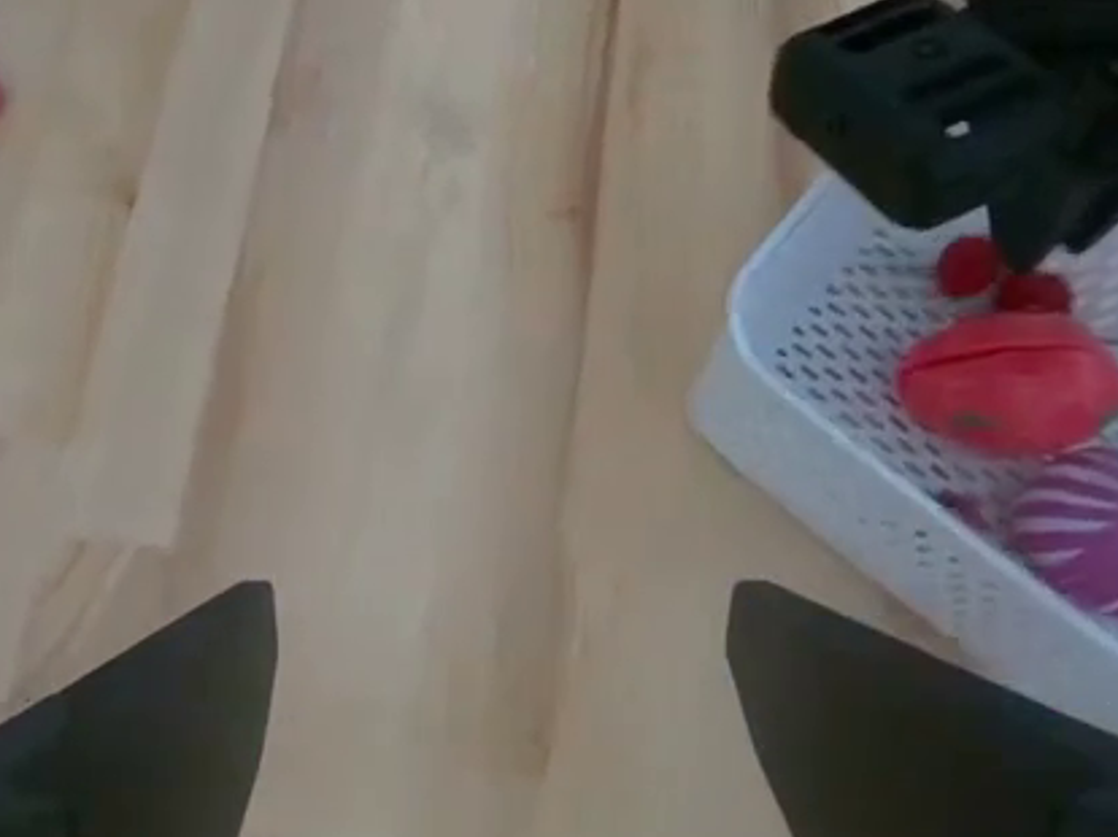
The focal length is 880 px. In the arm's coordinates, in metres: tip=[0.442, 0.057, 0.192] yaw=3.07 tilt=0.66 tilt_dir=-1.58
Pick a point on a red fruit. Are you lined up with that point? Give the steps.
Red fruit: pixel (1024, 295)
Going straight down, the gripper lands at: (494, 688)
Gap right in the picture ~ 0.194 m
Gap up in the picture ~ 0.135 m
Picture right, in the arm's axes = (cos(yaw), sin(yaw)) = (cos(3.07), sin(3.07)) = (-0.997, 0.072)
Picture up, in the arm's axes = (-sin(yaw), cos(yaw)) = (-0.072, -0.997)
Move = gap right * picture right + gap up * picture up = 0.194 * (-0.997, 0.072) + 0.135 * (-0.072, -0.997) = (-0.203, -0.121) m
Target = tip + move = (0.442, 0.057) + (-0.203, -0.121) = (0.239, -0.064) m
Length of the move = sqrt((-0.203)**2 + (-0.121)**2) = 0.236 m
Lined up (within 0.02 m)? 0.236 >= 0.02, so no
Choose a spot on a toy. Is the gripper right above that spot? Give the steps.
Toy: pixel (1116, 538)
Going straight down, the gripper lands at: (494, 688)
Gap right in the picture ~ 0.190 m
Gap up in the picture ~ 0.042 m
Picture right, in the arm's axes = (cos(yaw), sin(yaw)) = (cos(3.07), sin(3.07)) = (-0.997, 0.072)
Picture up, in the arm's axes = (-sin(yaw), cos(yaw)) = (-0.072, -0.997)
Move = gap right * picture right + gap up * picture up = 0.190 * (-0.997, 0.072) + 0.042 * (-0.072, -0.997) = (-0.192, -0.028) m
Target = tip + move = (0.442, 0.057) + (-0.192, -0.028) = (0.250, 0.029) m
Length of the move = sqrt((-0.192)**2 + (-0.028)**2) = 0.194 m
Lined up (within 0.02 m)? 0.194 >= 0.02, so no
